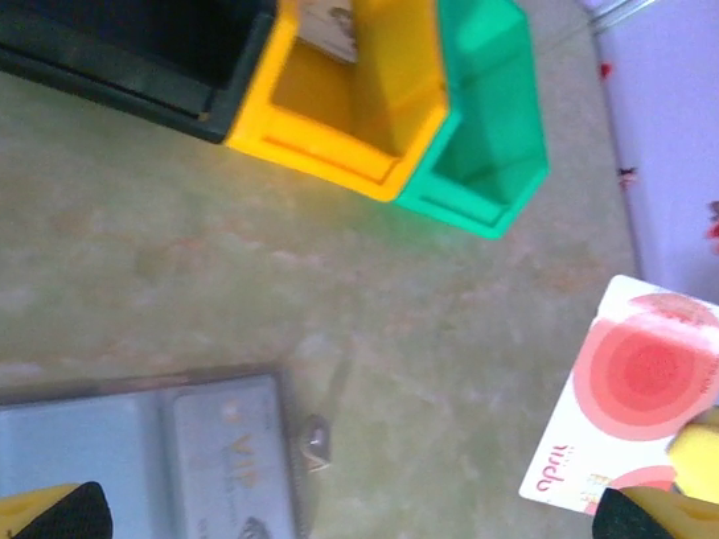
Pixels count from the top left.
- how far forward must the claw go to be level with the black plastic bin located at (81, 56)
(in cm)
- Approx. 16.7 centimeters
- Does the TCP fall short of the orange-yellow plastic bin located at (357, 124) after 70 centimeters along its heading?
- No
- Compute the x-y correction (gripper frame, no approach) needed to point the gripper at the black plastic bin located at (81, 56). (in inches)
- Left: 4.5 inches; up: 2.5 inches
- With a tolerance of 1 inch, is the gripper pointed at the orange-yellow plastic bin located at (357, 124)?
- Yes
